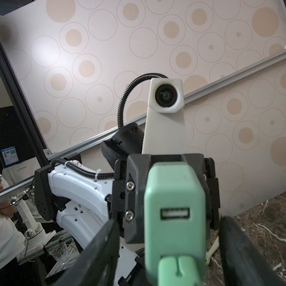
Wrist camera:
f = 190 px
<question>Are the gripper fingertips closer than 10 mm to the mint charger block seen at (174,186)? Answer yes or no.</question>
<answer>No</answer>
